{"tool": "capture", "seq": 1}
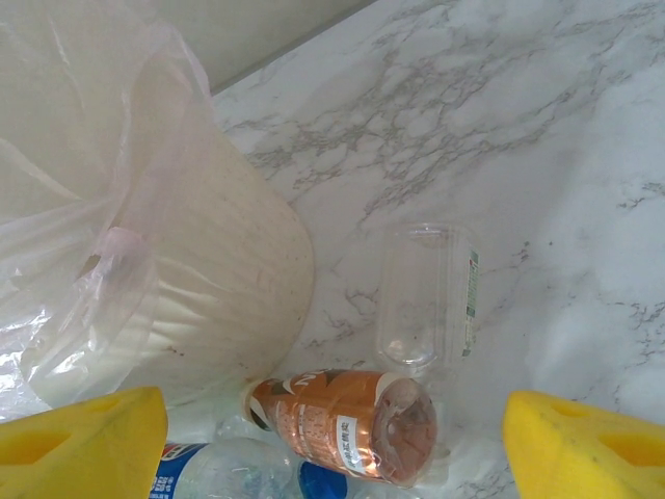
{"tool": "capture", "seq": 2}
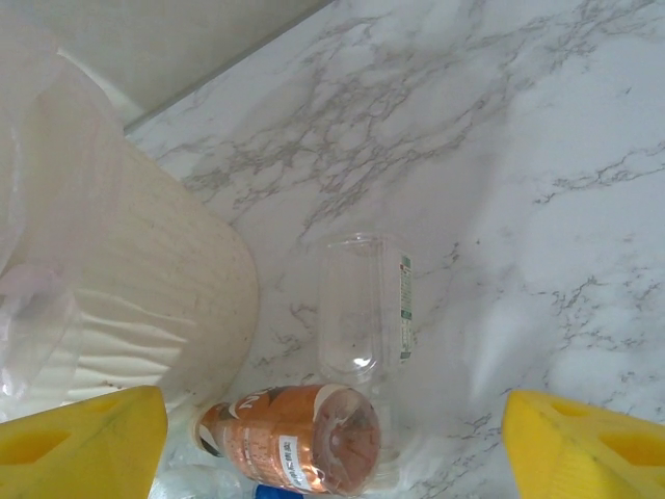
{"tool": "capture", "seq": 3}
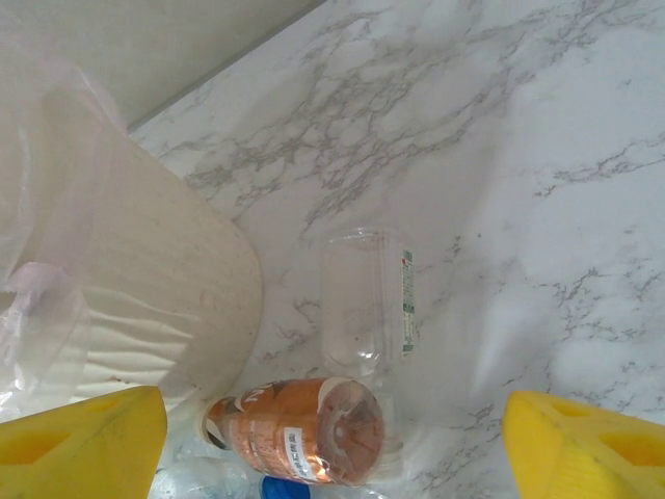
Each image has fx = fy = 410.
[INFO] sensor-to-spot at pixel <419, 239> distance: 13.0 inches
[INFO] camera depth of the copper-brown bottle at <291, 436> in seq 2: 8.1 inches
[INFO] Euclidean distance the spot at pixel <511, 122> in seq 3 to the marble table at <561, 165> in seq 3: 2.2 inches
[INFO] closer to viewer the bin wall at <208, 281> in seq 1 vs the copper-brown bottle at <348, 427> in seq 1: The copper-brown bottle
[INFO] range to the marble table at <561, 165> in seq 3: 12.0 inches
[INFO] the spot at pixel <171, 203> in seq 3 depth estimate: 10.9 inches
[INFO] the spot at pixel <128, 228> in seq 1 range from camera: 6.1 inches
